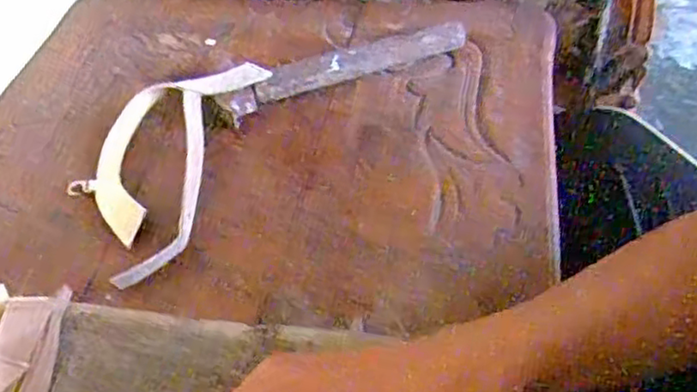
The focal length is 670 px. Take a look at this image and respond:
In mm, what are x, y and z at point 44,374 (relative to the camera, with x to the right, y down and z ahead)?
(-162, 95, 357)

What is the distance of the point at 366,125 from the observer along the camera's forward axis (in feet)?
1.690

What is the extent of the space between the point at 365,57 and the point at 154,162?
0.188m

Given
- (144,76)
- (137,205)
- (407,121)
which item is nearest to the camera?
(137,205)

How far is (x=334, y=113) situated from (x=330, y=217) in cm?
9.6

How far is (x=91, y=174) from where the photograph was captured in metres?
0.489

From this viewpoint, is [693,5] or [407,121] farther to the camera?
[693,5]

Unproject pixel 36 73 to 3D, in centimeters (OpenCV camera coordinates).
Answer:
(-26.9, -10.5, 57.6)

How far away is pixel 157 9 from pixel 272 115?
0.212 meters

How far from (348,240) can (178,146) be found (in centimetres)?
15.1

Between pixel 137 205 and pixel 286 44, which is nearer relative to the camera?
pixel 137 205

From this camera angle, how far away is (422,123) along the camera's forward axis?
51.6cm

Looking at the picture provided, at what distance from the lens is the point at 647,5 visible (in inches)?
23.62

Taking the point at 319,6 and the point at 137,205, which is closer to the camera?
the point at 137,205

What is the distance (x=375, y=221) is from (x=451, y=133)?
97 millimetres

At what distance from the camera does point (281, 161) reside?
50.2 centimetres

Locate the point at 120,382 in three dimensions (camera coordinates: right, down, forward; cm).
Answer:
(-12.4, 10.1, 36.5)

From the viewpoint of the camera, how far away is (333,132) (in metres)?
0.512

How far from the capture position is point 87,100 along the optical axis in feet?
1.820

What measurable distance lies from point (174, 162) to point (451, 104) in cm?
21.6

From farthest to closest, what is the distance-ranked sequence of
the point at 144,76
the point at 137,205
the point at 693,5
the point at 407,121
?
the point at 693,5, the point at 144,76, the point at 407,121, the point at 137,205

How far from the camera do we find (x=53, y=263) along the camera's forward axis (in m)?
0.442

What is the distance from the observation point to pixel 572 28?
61.9 centimetres
